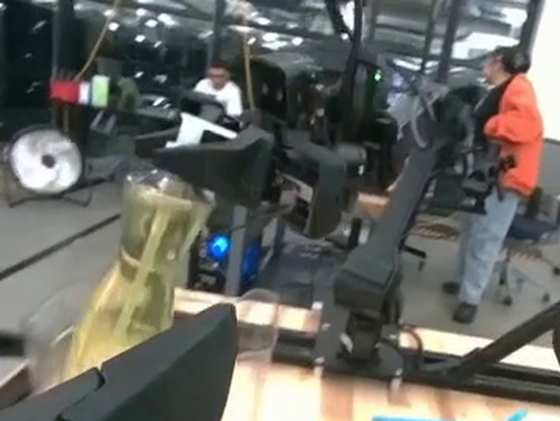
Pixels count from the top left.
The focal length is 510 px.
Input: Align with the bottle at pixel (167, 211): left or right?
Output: Hmm, left.
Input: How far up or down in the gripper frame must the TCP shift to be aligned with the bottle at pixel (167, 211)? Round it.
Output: Shift 2 in down.
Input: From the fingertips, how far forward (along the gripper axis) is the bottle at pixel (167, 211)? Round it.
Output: About 10 in along the axis.
